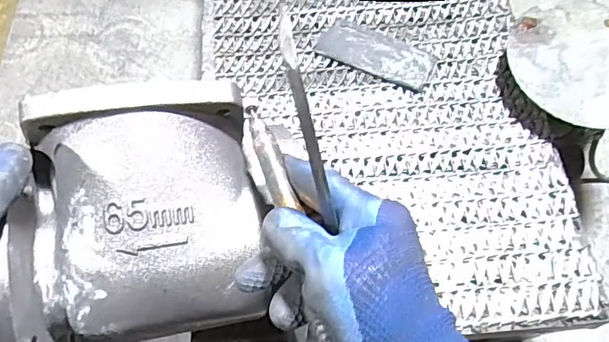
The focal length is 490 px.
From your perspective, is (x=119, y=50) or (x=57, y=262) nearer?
(x=57, y=262)

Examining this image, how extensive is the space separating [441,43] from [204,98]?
370mm

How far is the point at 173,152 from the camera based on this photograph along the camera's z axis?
12.90 inches

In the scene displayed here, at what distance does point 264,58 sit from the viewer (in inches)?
23.44

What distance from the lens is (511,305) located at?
465mm

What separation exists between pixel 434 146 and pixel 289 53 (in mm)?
207

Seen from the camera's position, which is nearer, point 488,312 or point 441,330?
point 441,330

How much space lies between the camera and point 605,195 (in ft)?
2.380

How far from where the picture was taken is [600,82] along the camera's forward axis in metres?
0.517

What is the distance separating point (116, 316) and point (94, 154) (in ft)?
0.351

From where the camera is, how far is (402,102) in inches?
22.19

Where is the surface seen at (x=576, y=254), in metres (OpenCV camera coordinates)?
(0.264, 0.081, 0.477)

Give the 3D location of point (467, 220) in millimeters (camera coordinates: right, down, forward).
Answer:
(167, 50, 503)

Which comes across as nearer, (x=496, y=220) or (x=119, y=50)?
(x=496, y=220)

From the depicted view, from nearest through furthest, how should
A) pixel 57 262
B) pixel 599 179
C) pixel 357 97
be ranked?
pixel 57 262
pixel 357 97
pixel 599 179

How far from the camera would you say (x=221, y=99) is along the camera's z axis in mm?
336

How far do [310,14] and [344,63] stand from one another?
0.088 m

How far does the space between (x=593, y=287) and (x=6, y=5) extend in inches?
39.74

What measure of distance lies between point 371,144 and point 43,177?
327 millimetres

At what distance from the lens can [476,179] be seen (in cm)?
52.1

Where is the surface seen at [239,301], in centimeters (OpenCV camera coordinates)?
(-4.6, 9.1, 34.2)

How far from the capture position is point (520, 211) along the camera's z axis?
504 millimetres

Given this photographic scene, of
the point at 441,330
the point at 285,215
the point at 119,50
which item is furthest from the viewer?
the point at 119,50
